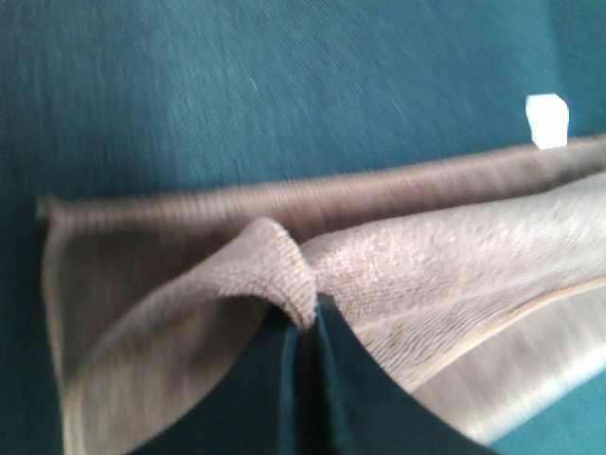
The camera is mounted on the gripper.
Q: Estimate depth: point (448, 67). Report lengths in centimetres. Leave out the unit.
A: 23.4
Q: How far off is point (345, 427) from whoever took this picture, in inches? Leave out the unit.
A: 2.5
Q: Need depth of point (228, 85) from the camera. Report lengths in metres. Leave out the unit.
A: 0.172
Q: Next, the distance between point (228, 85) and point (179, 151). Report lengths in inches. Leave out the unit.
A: 1.3
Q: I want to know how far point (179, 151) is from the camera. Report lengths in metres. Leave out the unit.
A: 0.160
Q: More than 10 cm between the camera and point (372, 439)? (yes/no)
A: no
